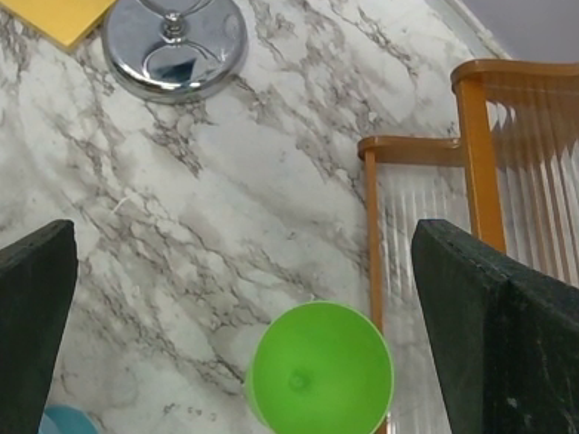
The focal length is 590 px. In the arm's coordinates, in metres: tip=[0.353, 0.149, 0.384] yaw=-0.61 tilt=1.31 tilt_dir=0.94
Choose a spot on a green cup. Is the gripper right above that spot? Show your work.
Green cup: pixel (317, 375)
Spot straight below the gripper: (216, 365)
Offset right in the picture ≈ 0.072 m
Offset up in the picture ≈ -0.013 m
Picture right, in the arm's axes = (cos(yaw), sin(yaw)) = (cos(-0.61), sin(-0.61)) = (0.820, -0.573)
Picture up, in the arm's axes = (-sin(yaw), cos(yaw)) = (0.573, 0.820)
Move = offset right × picture right + offset up × picture up = 0.072 × (0.820, -0.573) + (-0.013) × (0.573, 0.820) = (0.052, -0.052) m
Goal = tip + move = (0.353, 0.149) + (0.052, -0.052) = (0.405, 0.097) m
Length of the move = √(0.052² + (-0.052)²) = 0.074 m
Lined up (within 0.02 m)? 0.074 ≥ 0.02, so no
